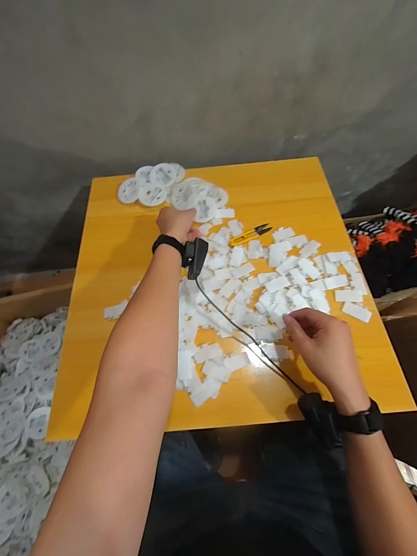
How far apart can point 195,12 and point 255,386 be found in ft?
2.224

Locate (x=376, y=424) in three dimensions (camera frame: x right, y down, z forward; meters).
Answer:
(0.210, 0.184, 0.316)

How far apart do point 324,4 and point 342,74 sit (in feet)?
0.438

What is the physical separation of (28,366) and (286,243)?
0.777 meters

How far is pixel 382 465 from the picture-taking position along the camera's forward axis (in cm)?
30.5

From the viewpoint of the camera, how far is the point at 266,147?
69.4cm

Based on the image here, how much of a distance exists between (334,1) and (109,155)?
562mm

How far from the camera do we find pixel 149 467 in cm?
22.0

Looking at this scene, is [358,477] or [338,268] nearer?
[358,477]

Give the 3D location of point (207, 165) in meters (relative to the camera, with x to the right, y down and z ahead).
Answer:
(-0.002, -0.324, 0.724)

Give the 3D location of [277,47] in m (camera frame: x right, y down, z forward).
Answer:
(0.137, -0.458, 0.501)

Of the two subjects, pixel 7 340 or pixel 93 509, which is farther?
pixel 7 340

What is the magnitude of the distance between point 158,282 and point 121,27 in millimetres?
503

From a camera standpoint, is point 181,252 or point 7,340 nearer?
point 181,252

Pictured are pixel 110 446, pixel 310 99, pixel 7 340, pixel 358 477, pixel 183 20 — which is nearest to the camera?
pixel 110 446

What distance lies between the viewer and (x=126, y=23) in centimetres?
47.2

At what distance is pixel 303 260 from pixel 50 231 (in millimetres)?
906

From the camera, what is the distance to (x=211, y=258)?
53.4 centimetres

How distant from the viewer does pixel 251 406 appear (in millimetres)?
413

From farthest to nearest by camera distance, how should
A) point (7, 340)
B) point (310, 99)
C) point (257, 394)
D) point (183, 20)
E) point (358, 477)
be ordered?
point (7, 340) → point (310, 99) → point (183, 20) → point (257, 394) → point (358, 477)

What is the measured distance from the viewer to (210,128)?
63.3 centimetres

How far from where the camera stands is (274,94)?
0.572 m

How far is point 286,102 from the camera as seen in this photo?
0.587 m
